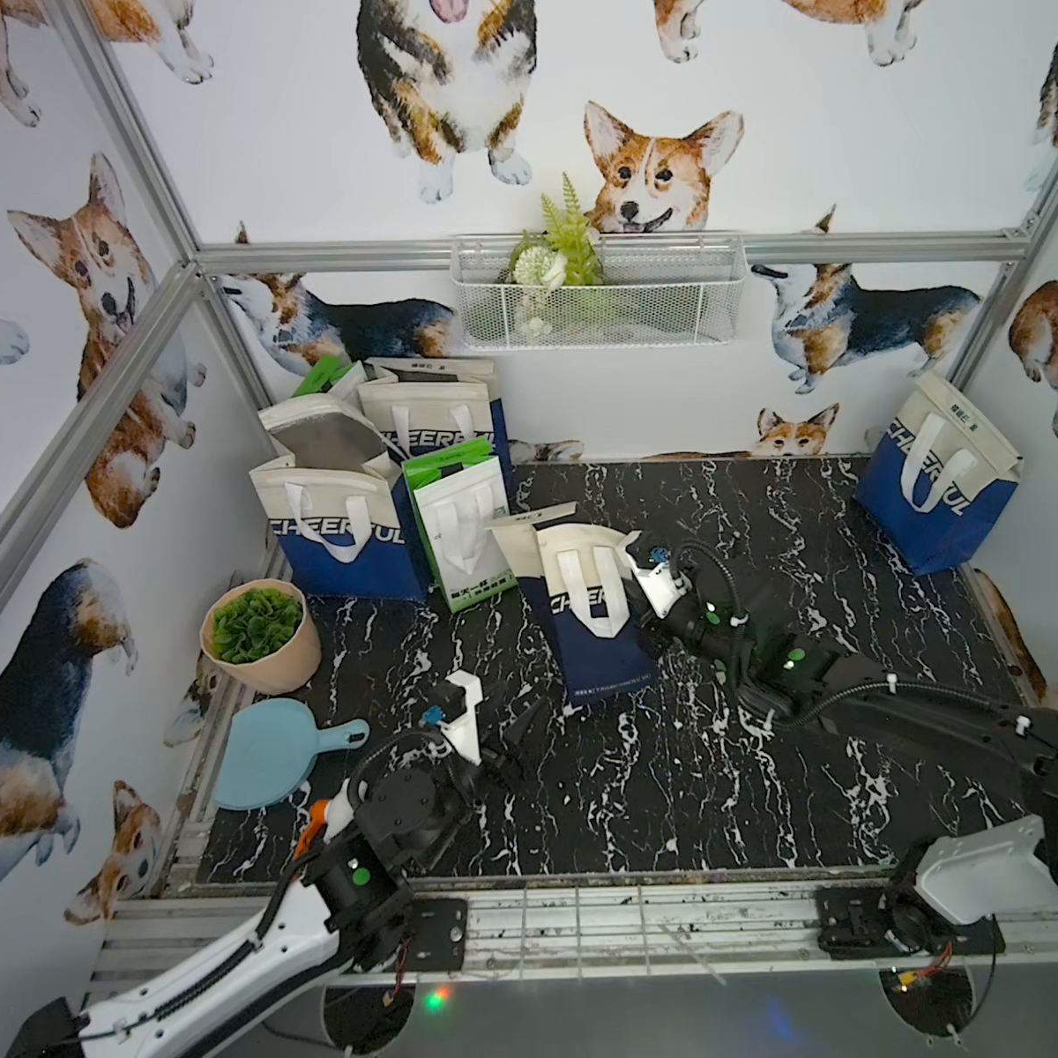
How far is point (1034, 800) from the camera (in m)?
0.46
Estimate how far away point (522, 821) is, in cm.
83.8
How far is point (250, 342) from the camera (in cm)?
105.8
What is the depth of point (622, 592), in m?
0.78
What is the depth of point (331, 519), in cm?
92.7
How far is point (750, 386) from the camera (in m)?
1.16
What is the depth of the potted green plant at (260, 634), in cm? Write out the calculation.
Actual size ≈ 15.9 cm
Edge pixels: (260, 577), (260, 692)
Size in pixels = 692 − 577 = 115 px
Focal length ≈ 660 px
Depth = focal length × actual size ÷ size in pixels = 660 × 15.9 ÷ 115 = 91.3 cm
